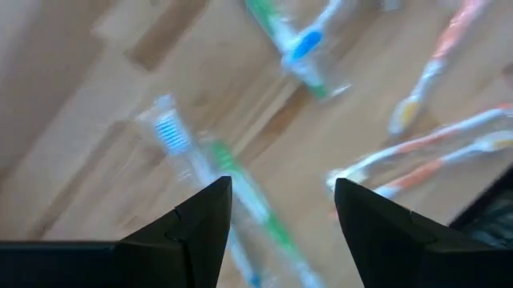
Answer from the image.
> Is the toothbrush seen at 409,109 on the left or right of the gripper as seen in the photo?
Looks like right.
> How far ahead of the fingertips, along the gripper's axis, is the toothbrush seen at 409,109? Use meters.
Estimated 0.121 meters.
